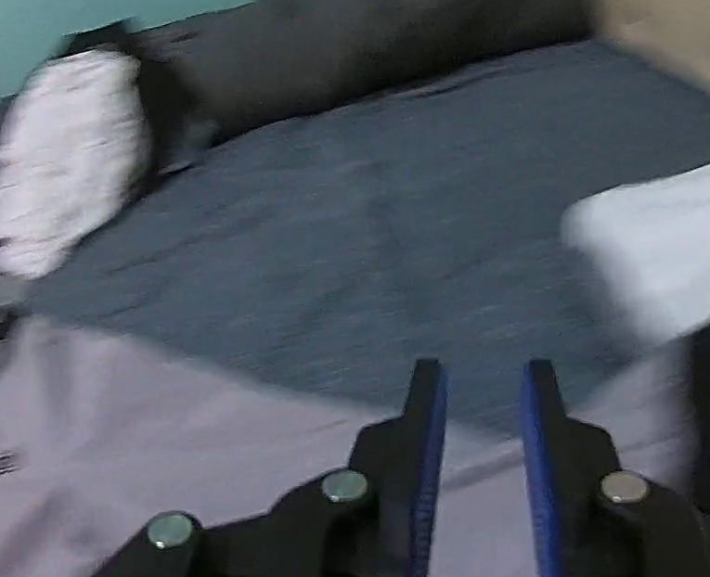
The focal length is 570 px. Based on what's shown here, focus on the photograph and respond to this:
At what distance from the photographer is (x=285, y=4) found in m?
0.800

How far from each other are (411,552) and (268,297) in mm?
453

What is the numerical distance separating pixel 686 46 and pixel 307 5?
540mm

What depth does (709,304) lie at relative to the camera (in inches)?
9.69

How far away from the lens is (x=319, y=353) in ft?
1.443

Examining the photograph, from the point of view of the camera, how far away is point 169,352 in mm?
492

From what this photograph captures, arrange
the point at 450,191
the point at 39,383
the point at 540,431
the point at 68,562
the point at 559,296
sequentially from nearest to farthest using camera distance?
the point at 540,431 → the point at 68,562 → the point at 559,296 → the point at 39,383 → the point at 450,191

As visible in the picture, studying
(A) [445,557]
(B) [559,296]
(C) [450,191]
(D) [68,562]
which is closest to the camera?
(A) [445,557]

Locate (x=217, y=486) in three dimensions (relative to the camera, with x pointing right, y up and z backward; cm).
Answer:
(-9.1, -12.4, -33.9)

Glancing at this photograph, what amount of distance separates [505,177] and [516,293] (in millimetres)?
175

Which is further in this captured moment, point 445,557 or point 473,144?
point 473,144

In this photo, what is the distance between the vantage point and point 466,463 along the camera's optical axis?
0.309 metres

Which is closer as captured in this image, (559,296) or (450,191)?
(559,296)

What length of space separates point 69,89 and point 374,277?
2.052 feet

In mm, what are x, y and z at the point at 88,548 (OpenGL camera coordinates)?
(-189, -176, -329)

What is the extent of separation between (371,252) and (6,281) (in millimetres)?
537

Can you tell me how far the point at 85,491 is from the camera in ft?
1.188

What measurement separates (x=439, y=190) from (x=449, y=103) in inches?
7.78

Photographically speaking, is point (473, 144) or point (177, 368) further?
point (473, 144)

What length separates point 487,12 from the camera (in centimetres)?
70.4

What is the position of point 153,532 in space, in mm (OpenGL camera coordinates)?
(-30, -35, -73)

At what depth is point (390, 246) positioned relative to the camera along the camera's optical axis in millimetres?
525

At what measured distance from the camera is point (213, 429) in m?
0.381
